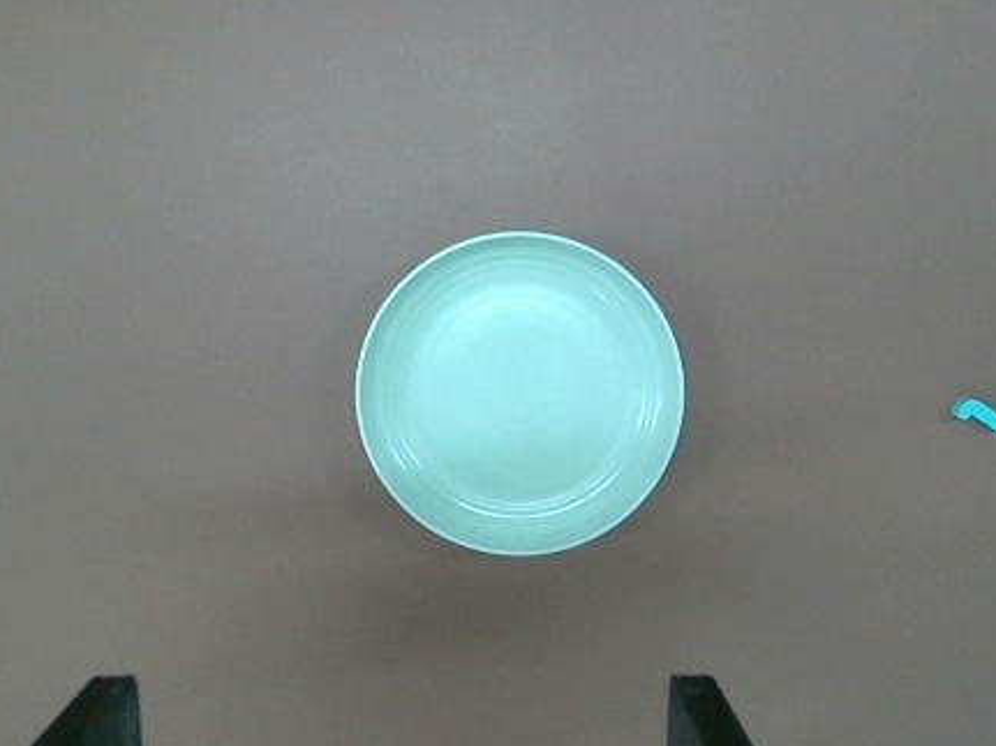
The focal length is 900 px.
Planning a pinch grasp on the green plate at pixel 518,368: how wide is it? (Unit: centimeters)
19.7 cm
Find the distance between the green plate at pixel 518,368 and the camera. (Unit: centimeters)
55.9 cm
